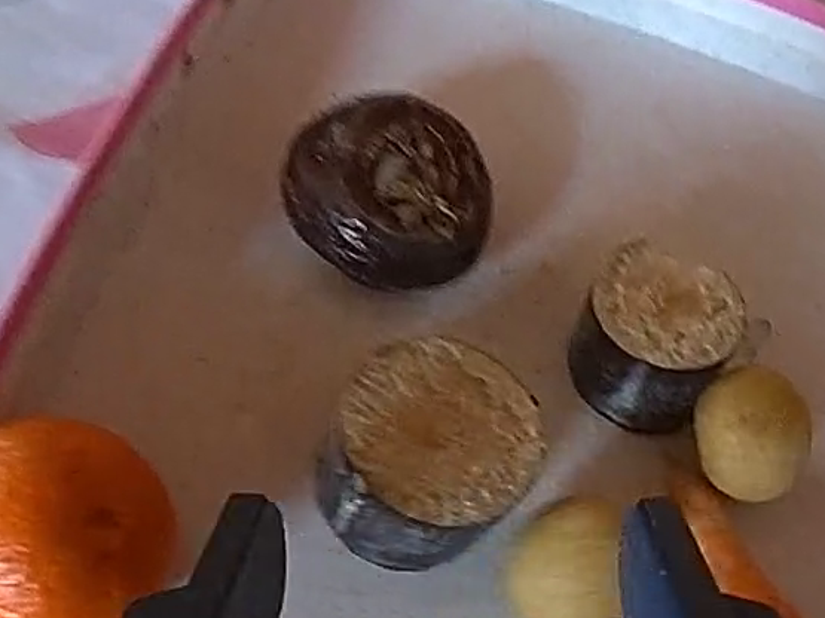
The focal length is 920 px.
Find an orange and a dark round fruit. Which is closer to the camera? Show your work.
Orange: pixel (54, 526), depth ≈ 11.5 cm
Dark round fruit: pixel (384, 184), depth ≈ 17.8 cm
Comparison: 11.5 < 17.8
Closer: orange
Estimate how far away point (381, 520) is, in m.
0.142
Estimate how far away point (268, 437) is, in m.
0.167
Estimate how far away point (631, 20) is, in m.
0.262
